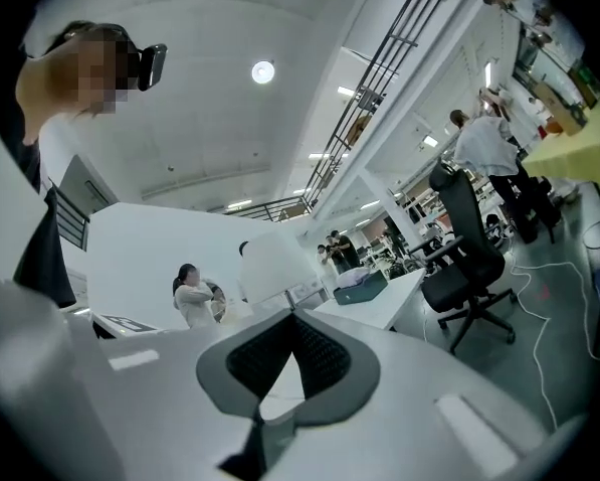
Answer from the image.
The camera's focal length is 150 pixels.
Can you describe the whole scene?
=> A fisheye camera looks out past a dark-edged gripper into a large, bright workspace with a white ceiling and an upper level with railings. Someone wearing a headset leans in at the upper left, while other people stand farther back. On the right are a black office chair, cluttered desks and white cables running across the floor.
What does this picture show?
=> It shows a wide-angle view of a busy indoor workspace with a gripper in the foreground, several people, desks and a black office chair.
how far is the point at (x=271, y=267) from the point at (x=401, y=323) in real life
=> roughly 5.7 feet
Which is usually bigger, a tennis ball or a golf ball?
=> A tennis ball is bigger.
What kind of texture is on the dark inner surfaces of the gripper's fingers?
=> They have a fine, bumpy, grid-like texture.
